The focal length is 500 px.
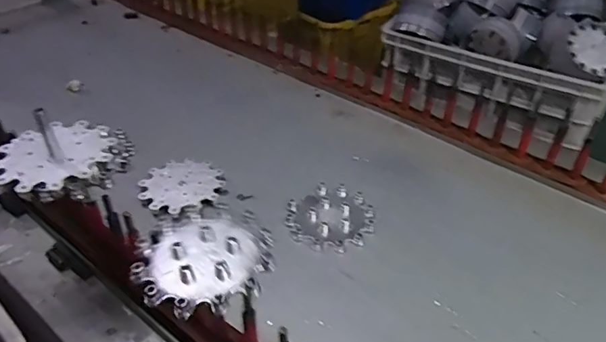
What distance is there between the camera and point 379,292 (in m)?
0.732

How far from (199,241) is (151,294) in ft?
0.279

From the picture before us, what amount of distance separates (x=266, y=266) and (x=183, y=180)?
434 millimetres

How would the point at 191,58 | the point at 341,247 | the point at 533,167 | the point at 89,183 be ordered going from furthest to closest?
1. the point at 191,58
2. the point at 533,167
3. the point at 341,247
4. the point at 89,183

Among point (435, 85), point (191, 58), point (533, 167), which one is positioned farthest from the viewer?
point (191, 58)

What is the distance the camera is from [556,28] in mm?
1438

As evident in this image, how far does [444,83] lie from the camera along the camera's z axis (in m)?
1.019

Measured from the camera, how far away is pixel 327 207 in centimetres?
85.9

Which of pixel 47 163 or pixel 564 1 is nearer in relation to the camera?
pixel 47 163

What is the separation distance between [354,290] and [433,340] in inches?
5.18

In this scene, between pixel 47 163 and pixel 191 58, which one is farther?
pixel 191 58

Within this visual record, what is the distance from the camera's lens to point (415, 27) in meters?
1.566

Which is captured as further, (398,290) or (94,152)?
(398,290)

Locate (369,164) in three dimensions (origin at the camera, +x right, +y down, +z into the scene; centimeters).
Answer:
(12.8, -1.2, 95.5)

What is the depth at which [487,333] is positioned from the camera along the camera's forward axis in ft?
2.200

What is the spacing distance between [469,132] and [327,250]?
1.374 feet

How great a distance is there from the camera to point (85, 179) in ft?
2.057

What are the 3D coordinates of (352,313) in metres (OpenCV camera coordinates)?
(0.070, 0.201, 0.705)

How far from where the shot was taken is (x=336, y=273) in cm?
75.8

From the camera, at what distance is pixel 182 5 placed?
5.110 feet

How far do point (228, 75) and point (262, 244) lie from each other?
0.899 metres

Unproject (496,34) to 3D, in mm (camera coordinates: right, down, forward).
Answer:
(573, -405, 1478)

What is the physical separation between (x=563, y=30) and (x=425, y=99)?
67.1 cm
